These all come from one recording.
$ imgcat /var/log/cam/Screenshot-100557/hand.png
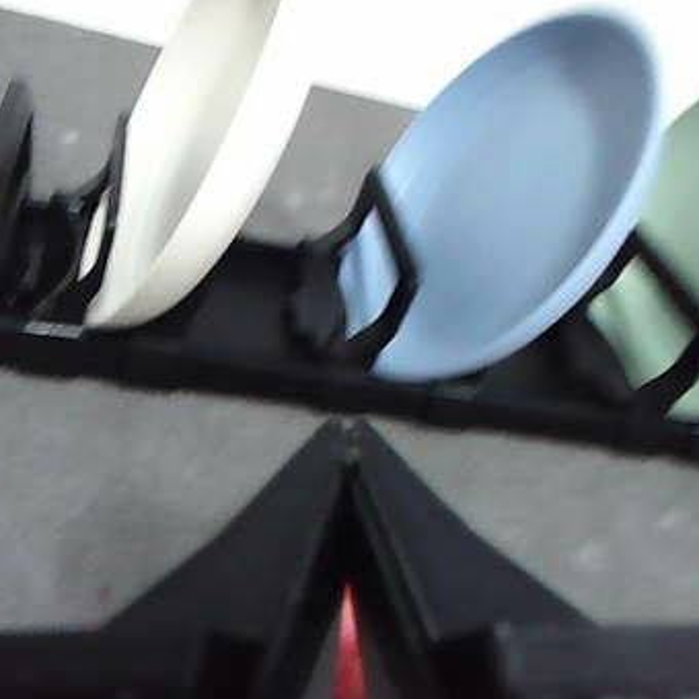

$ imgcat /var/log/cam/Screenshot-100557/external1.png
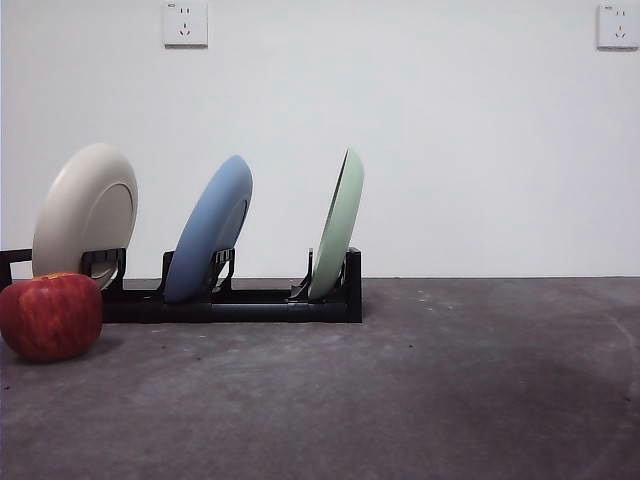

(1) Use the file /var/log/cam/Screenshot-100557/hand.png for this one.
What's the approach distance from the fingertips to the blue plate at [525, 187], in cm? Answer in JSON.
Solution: {"answer_cm": 33.2}
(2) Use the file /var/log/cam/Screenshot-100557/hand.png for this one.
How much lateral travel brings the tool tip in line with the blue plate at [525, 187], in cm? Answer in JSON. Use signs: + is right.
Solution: {"right_cm": 8.7}
